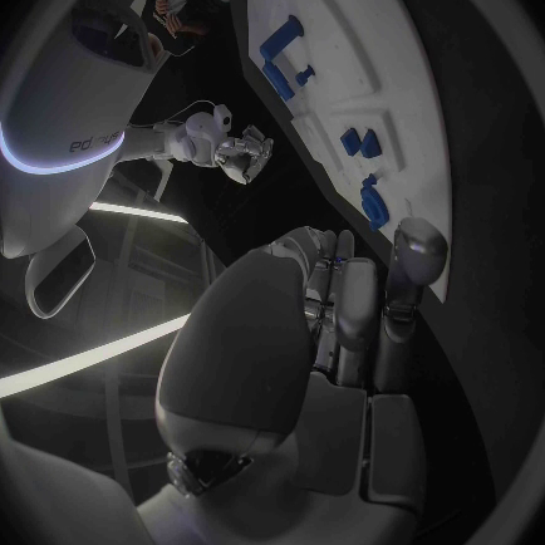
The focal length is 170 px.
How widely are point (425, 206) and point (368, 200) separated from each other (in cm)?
11.7

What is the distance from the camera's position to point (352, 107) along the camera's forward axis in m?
0.14

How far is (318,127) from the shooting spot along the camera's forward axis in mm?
256

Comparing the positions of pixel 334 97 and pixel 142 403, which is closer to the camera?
pixel 334 97

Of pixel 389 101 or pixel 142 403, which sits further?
pixel 142 403

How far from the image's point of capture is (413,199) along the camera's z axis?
0.464 ft

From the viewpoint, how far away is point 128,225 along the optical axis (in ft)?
8.10

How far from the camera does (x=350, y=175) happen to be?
0.920ft

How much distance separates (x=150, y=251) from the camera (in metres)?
2.64

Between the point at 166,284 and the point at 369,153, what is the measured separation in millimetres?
3193

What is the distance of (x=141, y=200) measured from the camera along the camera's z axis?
99.88 inches

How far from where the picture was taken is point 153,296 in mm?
2480

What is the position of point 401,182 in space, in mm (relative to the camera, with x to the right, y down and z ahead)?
(142, -80, 149)

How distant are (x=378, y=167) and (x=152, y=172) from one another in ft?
5.65

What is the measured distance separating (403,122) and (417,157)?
1.08 inches

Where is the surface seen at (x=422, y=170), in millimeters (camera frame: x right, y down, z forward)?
(131, -72, 106)

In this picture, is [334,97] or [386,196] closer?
[334,97]

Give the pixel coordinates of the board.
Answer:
(349, 57)
